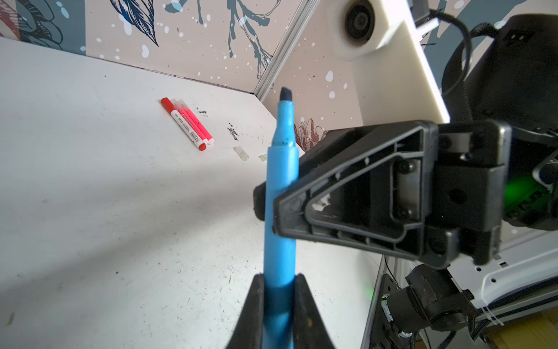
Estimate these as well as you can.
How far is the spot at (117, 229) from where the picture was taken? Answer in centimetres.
23.5 centimetres

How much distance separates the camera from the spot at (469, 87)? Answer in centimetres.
14.1 centimetres

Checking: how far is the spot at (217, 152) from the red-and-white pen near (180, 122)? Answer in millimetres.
94 millimetres

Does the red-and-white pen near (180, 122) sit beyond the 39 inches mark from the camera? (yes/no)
no

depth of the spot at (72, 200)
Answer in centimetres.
22.7 centimetres

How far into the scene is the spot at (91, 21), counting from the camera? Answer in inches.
15.9 inches

